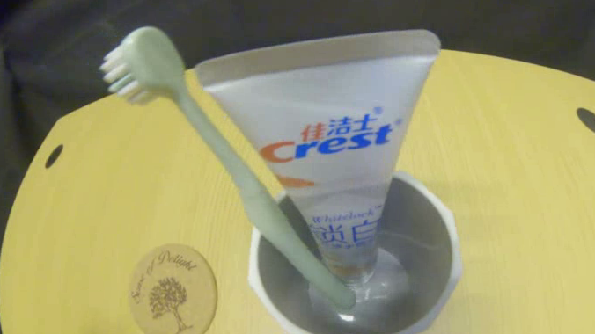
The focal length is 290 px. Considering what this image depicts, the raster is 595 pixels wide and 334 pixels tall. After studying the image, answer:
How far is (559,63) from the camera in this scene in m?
0.32

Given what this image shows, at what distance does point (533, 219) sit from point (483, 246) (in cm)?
5.9

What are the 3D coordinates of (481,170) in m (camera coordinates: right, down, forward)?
(0.151, -0.003, 0.202)

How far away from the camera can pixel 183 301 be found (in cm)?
18.5

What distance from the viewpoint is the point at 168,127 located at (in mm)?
312

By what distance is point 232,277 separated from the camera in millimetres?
192

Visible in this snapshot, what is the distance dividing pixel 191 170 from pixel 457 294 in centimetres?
25.5

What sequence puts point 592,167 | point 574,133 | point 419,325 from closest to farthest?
point 419,325, point 592,167, point 574,133

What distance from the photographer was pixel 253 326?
0.17 meters

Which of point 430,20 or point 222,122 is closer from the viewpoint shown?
point 222,122

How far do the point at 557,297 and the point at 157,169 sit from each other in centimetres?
38.9

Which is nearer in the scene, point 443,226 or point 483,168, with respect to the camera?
point 443,226

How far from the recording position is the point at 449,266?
0.251ft

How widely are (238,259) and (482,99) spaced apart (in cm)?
29.6

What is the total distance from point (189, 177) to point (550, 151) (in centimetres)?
35.4

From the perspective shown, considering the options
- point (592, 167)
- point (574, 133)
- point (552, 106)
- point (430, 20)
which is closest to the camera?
point (592, 167)

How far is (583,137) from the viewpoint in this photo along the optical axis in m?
0.20

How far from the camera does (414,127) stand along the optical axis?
0.791 feet

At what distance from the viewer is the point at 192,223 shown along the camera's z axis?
0.23 m

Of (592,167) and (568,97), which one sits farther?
(568,97)

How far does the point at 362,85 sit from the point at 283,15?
43.8cm

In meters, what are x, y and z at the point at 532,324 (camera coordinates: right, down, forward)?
(0.162, 0.121, 0.117)

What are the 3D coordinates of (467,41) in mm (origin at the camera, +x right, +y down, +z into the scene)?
(254, -254, 363)
